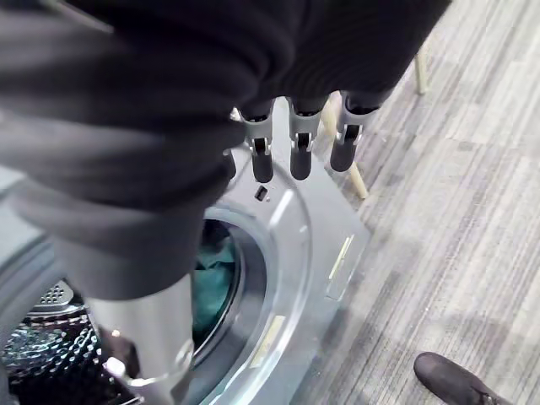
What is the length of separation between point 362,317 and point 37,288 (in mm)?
564

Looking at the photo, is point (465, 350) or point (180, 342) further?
point (465, 350)

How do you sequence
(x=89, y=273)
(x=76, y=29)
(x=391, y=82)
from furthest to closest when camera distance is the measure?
(x=391, y=82) > (x=89, y=273) > (x=76, y=29)

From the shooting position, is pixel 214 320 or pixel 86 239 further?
pixel 214 320

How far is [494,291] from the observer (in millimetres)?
496

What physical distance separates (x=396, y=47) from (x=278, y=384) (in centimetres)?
56.6

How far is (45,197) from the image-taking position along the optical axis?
0.169ft

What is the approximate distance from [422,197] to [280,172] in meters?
0.446

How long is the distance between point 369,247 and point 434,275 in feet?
0.432

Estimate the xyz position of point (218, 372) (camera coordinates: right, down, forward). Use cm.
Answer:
(-6.3, 25.3, 43.0)

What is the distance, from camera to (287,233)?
379 mm

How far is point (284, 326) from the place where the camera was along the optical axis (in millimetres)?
443

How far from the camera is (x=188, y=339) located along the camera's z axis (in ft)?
0.259

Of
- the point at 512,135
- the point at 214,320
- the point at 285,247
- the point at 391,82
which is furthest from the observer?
the point at 512,135

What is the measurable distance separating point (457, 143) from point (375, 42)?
72.6 centimetres

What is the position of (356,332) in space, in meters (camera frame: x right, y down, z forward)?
(0.211, 0.250, 0.568)

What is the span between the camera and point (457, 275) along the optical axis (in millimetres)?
529

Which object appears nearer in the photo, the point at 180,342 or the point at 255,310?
the point at 180,342

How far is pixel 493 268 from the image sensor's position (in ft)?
1.667

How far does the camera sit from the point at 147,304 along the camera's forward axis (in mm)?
64

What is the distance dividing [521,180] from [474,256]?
19.0cm

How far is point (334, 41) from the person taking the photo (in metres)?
0.065

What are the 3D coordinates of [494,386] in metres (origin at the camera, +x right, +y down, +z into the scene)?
(0.407, 0.294, 0.448)
